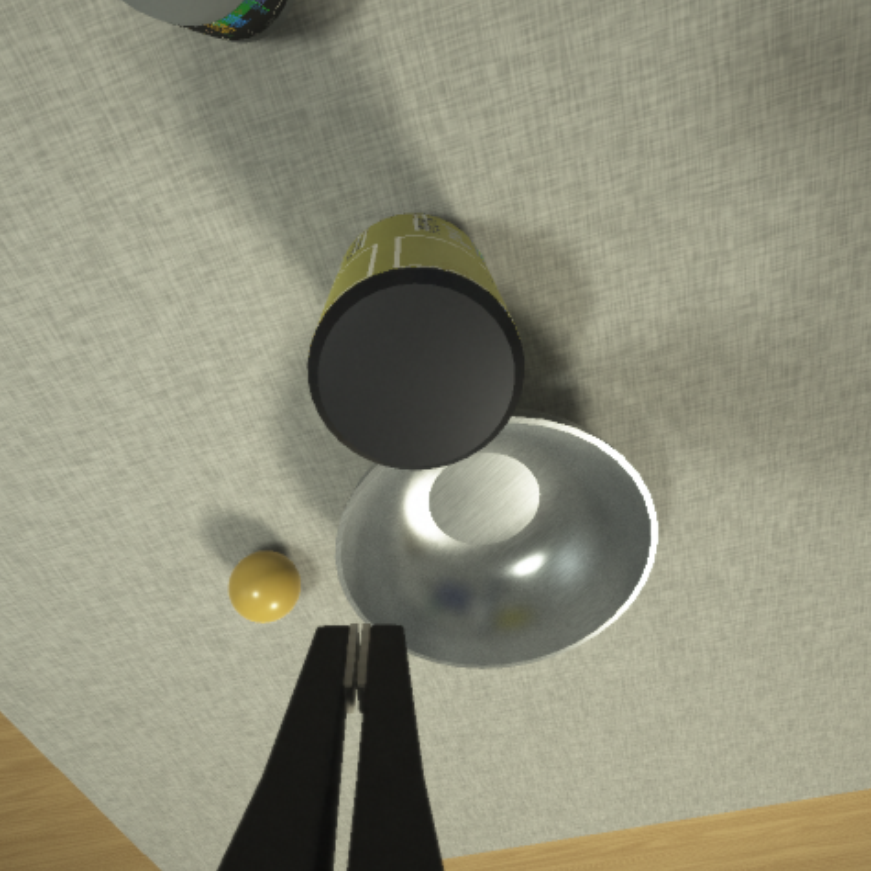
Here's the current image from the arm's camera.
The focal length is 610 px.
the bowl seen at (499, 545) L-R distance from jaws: right by 6.4 centimetres
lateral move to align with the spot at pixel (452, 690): right by 4.0 centimetres
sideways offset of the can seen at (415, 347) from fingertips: right by 1.1 centimetres
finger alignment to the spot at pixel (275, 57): left by 4.5 centimetres and up by 10.0 centimetres
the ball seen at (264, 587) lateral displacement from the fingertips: left by 7.4 centimetres
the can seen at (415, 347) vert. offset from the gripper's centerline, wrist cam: up by 1.6 centimetres
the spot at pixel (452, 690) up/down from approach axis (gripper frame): down by 28.9 centimetres
